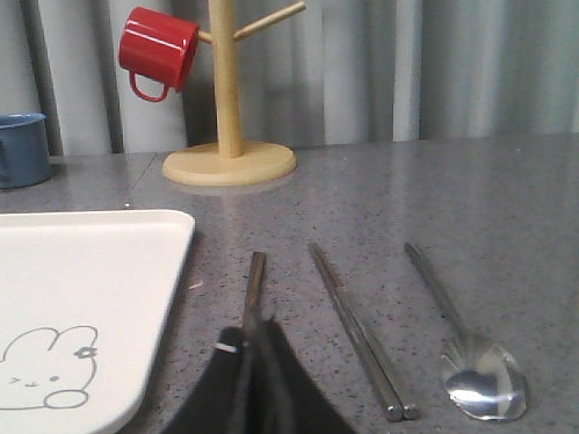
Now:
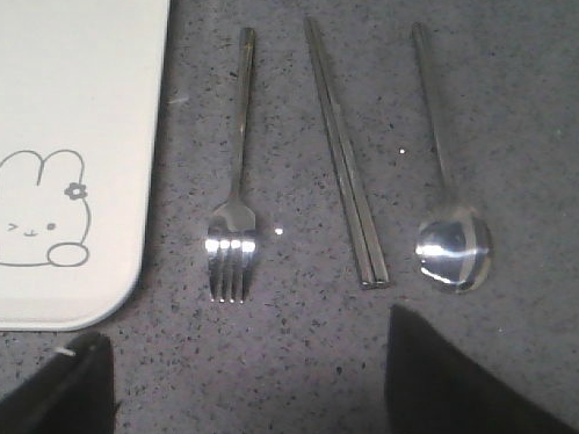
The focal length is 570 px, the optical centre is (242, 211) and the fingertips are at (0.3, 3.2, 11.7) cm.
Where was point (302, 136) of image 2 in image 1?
[311, 311]
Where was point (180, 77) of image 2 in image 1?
[197, 280]
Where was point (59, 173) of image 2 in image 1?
[72, 341]
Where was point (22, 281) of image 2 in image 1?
[13, 421]
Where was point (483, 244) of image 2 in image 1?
[516, 378]
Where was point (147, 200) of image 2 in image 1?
[155, 355]
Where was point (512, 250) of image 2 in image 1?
[549, 385]
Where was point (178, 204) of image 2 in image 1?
[187, 361]
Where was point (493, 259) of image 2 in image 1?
[531, 392]
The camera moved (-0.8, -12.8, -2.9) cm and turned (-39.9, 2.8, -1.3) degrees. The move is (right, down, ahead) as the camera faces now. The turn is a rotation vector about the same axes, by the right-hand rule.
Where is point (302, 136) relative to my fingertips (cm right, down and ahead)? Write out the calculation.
Same point in image 1: (311, 311)
Lens distortion: small
Corrected for the turn = (311, 311) rotated by (39.9, -2.8, 1.3) degrees = (292, -115)
Parallax in y = -115 - 136 = -251 px
Pixels from centre = -115 - 211 = -326 px
Depth = (focal length * move down - pixels from centre * move ahead) / parallax = (570 * (-12.8) - (-326) * (-2.9)) / (-251) = (-7296 - 945.4) / (-251) = -8241.4 / (-251) = 32.8 cm
Right of the camera = (x - centre x) * depth / focal length = (302 - 242) * 32.8 / 570 = 3.5 cm
Down from the camera = (y - centre y) * depth / focal length = (136 - 211) * 32.8 / 570 = -4.3 cm
Offset = (right, down, depth) - fingertips = (3.5, -4.3, 32.8) - (0.3, 3.2, 11.7) = (3.2, -7.5, 21.1) cm
Between the fingers? no
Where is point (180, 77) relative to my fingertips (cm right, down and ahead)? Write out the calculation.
Same point in image 1: (197, 280)
Lens distortion: small
Corrected for the turn = (197, 280) rotated by (39.9, -2.8, 1.3) degrees = (160, -162)
Parallax in y = -162 - 77 = -239 px
Pixels from centre = -162 - 211 = -373 px
Depth = (focal length * move down - pixels from centre * move ahead) / parallax = (570 * (-12.8) - (-373) * (-2.9)) / (-239) = (-7296 - 1081.7) / (-239) = -8377.7 / (-239) = 35.1 cm
Right of the camera = (x - centre x) * depth / focal length = (180 - 242) * 35.1 / 570 = -3.8 cm
Down from the camera = (y - centre y) * depth / focal length = (77 - 211) * 35.1 / 570 = -8.3 cm
Offset = (right, down, depth) - fingertips = (-3.8, -8.3, 35.1) - (0.3, 3.2, 11.7) = (-4.1, -11.5, 23.4) cm
Between the fingers? no
